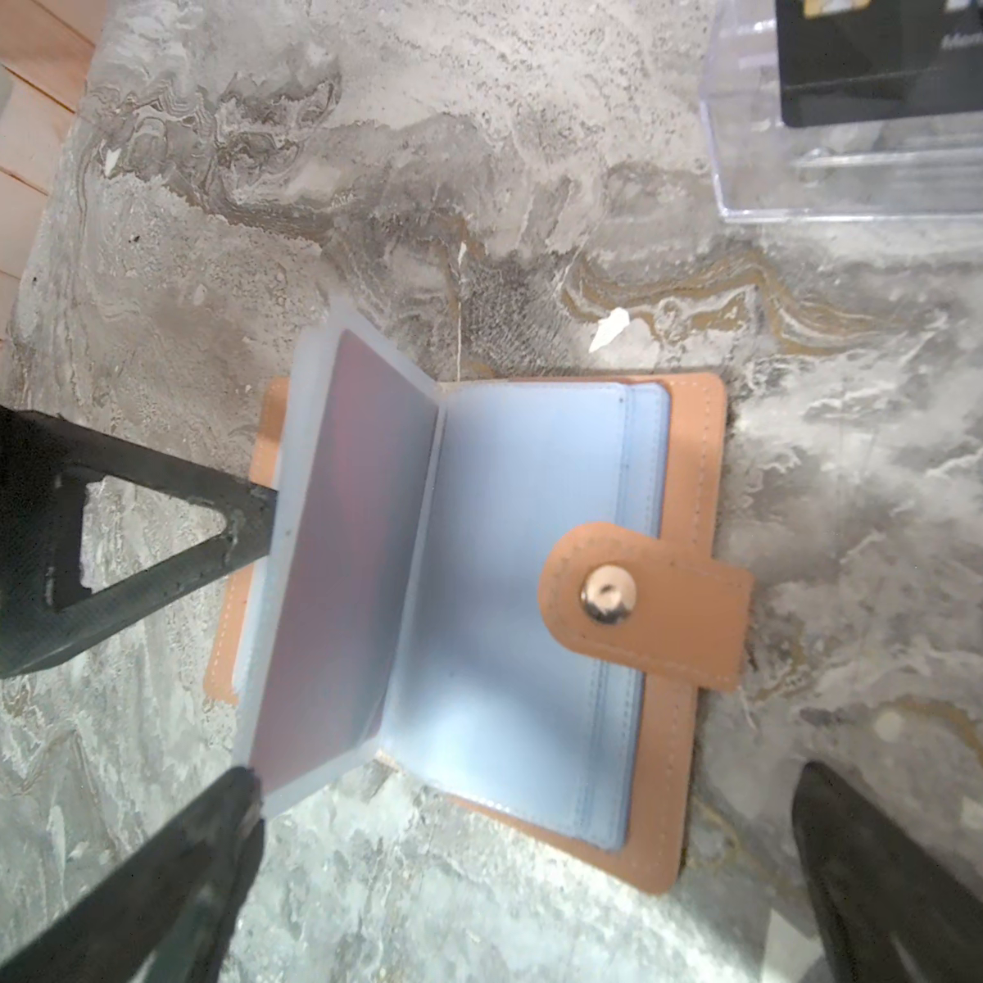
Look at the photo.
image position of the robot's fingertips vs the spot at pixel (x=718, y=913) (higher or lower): higher
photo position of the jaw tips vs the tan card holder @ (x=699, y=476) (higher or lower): lower
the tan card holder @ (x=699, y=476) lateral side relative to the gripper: right
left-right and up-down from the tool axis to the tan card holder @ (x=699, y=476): 3.6 cm to the right; 3.5 cm up
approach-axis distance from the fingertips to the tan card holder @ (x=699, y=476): 4.7 cm
